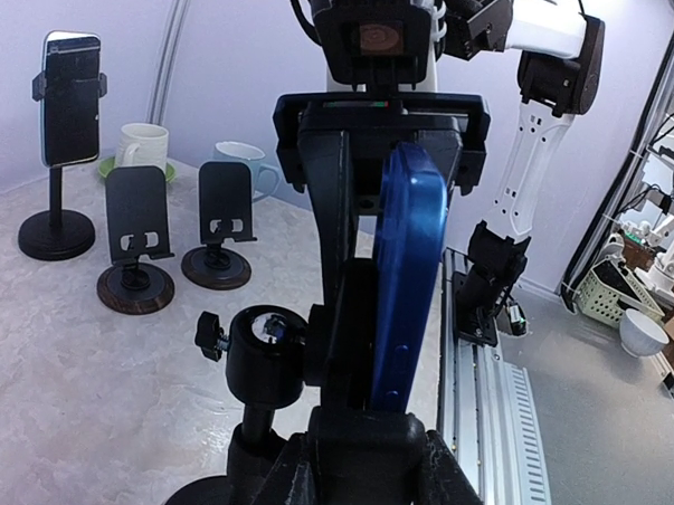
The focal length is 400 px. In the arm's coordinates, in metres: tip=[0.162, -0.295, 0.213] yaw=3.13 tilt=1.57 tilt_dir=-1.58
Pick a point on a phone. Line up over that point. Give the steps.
Phone: pixel (70, 62)
Where the gripper would land: (363, 448)
Gap right in the image ≈ -0.325 m
Gap up in the image ≈ 0.295 m
Image right, in the arm's axes = (cos(yaw), sin(yaw)) = (cos(3.13), sin(3.13)) = (-1.000, 0.012)
Image up, in the arm's axes = (-sin(yaw), cos(yaw)) = (-0.012, -1.000)
Move = gap right · image right + gap up · image up = -0.325 · (-1.000, 0.012) + 0.295 · (-0.012, -1.000) = (0.321, -0.299) m
Goal = tip + move = (0.162, -0.295) + (0.321, -0.299) = (0.483, -0.594) m
Distance to move = √(0.321² + (-0.299)²) = 0.439 m
Lined up already (within 0.02 m)? 0.439 ≥ 0.02, so no
